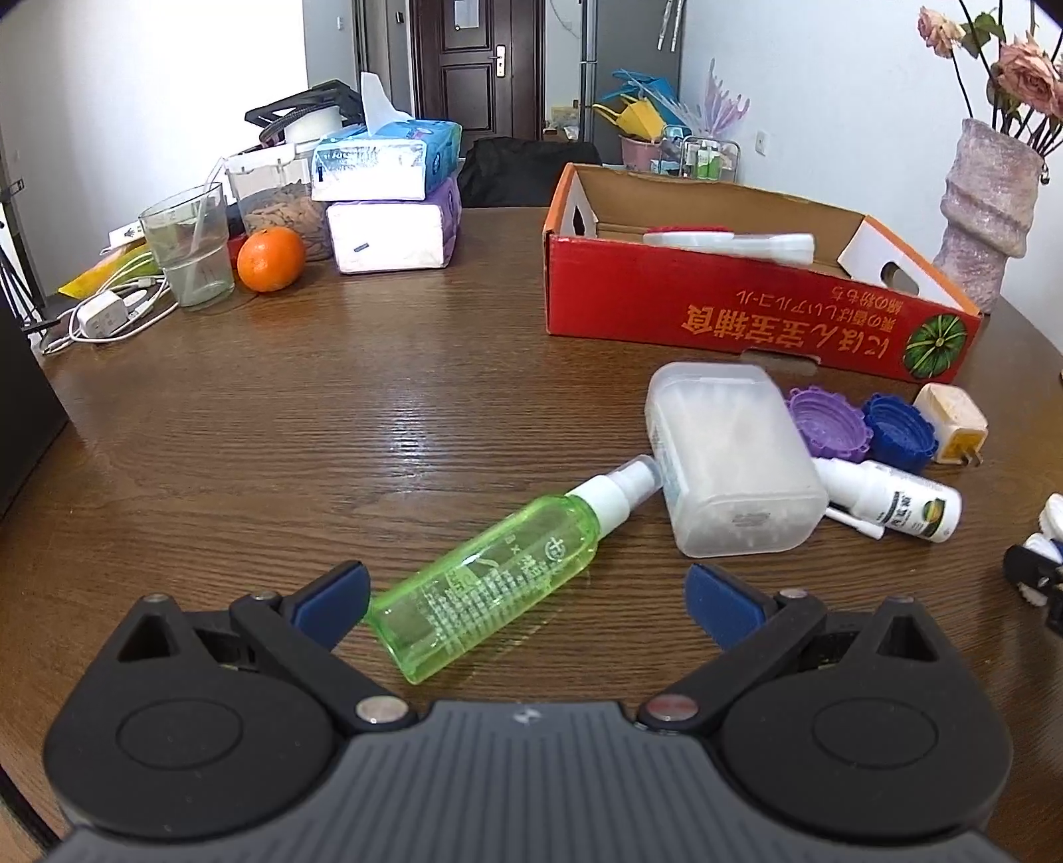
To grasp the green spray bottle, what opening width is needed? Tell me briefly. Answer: Probably around 3.0 cm.
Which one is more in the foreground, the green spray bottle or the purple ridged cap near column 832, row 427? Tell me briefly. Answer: It's the green spray bottle.
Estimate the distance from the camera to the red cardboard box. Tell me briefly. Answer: Roughly 26.4 cm.
